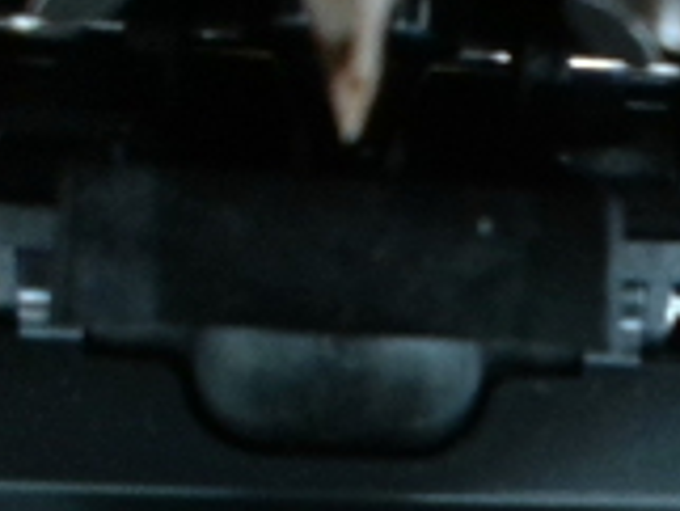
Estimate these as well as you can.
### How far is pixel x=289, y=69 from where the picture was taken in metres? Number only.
0.113

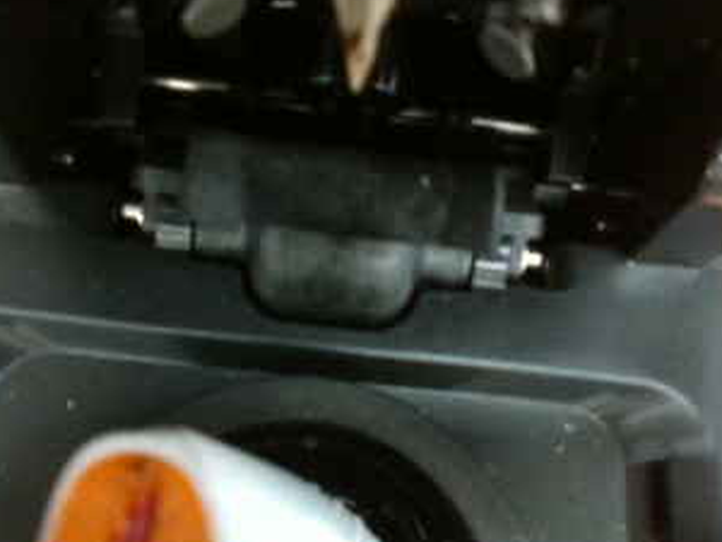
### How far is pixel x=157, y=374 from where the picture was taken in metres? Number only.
0.102

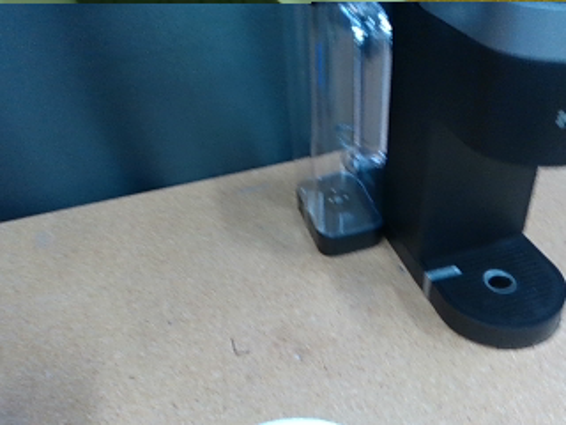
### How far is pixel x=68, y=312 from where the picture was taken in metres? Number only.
0.568

